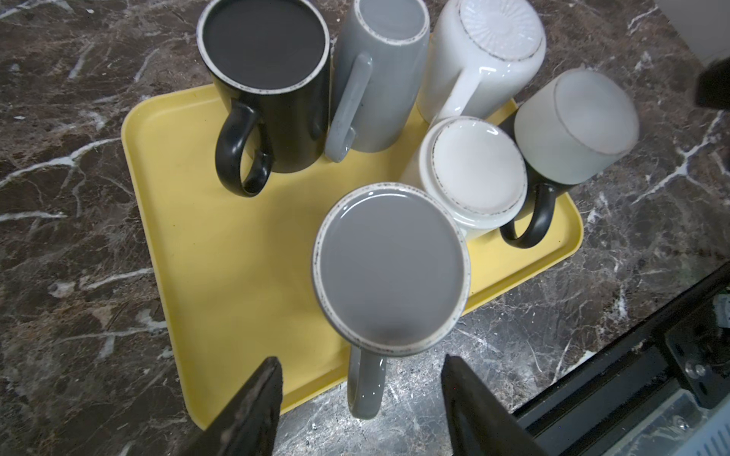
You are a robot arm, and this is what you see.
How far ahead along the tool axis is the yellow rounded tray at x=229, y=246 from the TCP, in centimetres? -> 12.7 centimeters more.
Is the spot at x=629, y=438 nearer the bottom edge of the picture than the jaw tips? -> Yes.
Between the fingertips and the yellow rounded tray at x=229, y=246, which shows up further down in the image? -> In the image, the fingertips appear further down.
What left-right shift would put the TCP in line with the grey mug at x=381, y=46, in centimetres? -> Roughly 1.5 centimeters to the right for the grey mug at x=381, y=46.
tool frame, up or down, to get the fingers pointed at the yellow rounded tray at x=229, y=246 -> In the end effector's frame, the vertical direction toward the yellow rounded tray at x=229, y=246 is down.
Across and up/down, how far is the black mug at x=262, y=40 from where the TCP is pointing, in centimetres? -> Go 6.0 centimeters to the left and 11.5 centimeters up.
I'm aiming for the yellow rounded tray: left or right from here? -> Left.
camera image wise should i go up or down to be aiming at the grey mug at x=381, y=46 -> Shift up, then it points at the grey mug at x=381, y=46.
